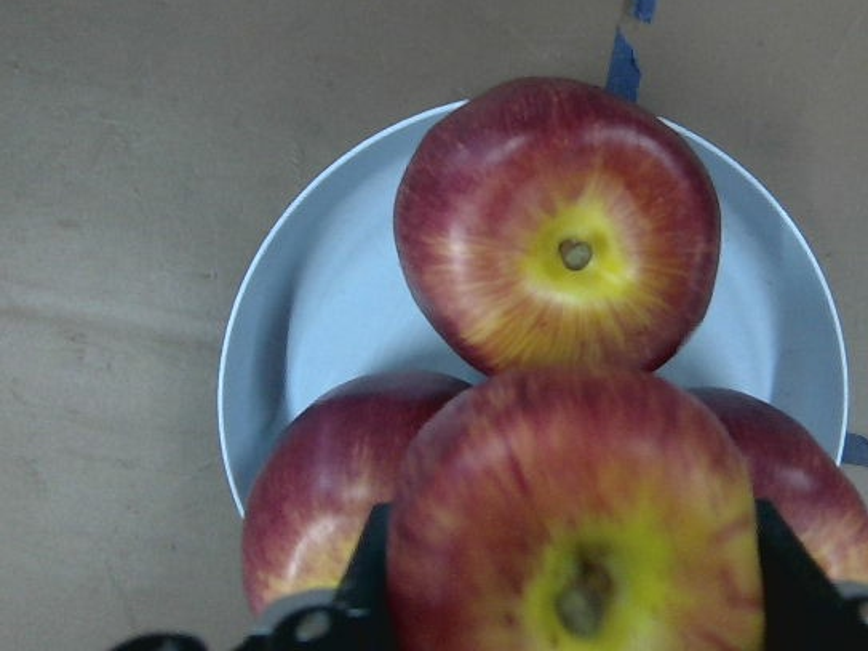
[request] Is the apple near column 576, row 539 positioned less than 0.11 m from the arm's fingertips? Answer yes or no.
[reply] Yes
